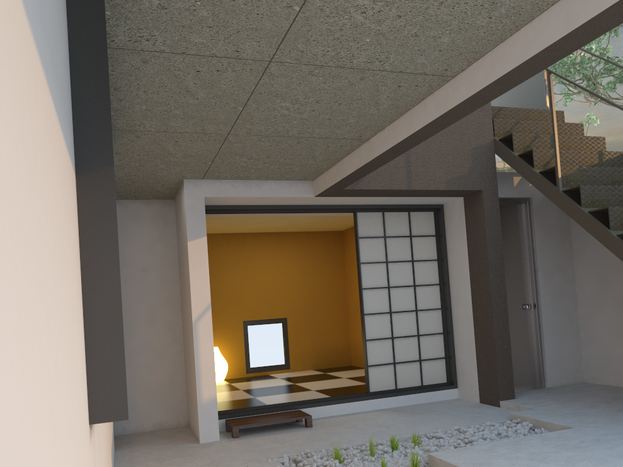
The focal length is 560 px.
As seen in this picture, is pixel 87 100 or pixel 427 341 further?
pixel 427 341

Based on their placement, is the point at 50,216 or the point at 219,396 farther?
the point at 219,396

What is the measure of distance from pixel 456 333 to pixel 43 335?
211 inches

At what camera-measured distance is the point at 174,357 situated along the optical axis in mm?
5229

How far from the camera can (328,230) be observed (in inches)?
330

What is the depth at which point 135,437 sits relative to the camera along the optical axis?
189 inches

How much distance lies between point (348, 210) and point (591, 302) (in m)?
2.69

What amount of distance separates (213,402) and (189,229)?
1.45m

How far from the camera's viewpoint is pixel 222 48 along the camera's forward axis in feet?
8.17

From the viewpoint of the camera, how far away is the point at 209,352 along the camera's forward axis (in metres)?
4.55

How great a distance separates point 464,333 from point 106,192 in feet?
15.1

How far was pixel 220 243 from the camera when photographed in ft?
26.0

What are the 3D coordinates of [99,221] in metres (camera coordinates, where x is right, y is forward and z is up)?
(-0.61, 1.62, 0.03)

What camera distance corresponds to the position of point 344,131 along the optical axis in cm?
374

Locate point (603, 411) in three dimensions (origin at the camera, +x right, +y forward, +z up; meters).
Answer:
(2.32, 4.28, -1.41)

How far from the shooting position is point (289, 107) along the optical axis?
3235 millimetres

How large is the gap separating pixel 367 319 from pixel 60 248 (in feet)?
15.4

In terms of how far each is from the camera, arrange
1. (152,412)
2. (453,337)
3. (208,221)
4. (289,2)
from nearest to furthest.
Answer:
(289,2)
(152,412)
(453,337)
(208,221)

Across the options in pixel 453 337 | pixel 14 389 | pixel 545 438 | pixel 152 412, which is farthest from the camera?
pixel 453 337

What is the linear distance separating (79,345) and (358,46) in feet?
5.97

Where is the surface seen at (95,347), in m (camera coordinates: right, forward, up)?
(-0.62, 1.56, -0.32)

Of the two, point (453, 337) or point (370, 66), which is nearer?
point (370, 66)

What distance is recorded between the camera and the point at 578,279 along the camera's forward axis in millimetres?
5857
